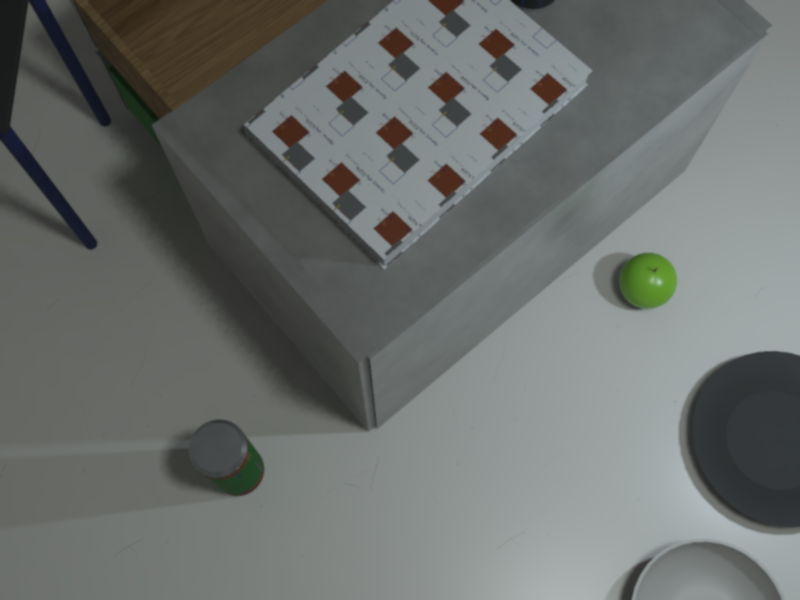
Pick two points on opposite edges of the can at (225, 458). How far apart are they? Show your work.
Physical size: about 4.9 cm
Edges: (207, 477), (247, 438)
Size in pixels = sqrt((247 - 207)^2 + (477 - 438)^2) = 56 px
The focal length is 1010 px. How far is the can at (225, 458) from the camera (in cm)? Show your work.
Distance = focal length * physical size / size in pixels = 1010 * 4.9 / 56 = 88.4 cm
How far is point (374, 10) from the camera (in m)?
0.897
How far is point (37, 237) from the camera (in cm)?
112.2
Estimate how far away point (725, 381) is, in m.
1.053
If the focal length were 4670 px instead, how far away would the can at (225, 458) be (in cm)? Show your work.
Distance = focal length * physical size / size in pixels = 4670 * 4.9 / 56 = 408.6 cm
